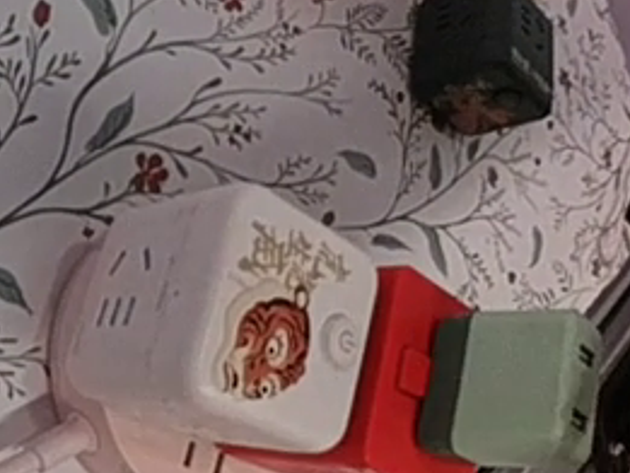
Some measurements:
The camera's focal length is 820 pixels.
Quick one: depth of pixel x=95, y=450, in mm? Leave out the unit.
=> 239
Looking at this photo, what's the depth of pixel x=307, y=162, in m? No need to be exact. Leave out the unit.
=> 0.34
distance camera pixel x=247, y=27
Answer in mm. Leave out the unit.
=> 326
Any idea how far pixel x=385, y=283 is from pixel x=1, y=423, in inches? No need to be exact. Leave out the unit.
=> 5
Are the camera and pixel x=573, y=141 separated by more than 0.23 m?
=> Yes
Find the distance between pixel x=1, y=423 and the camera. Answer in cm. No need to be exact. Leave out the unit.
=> 23
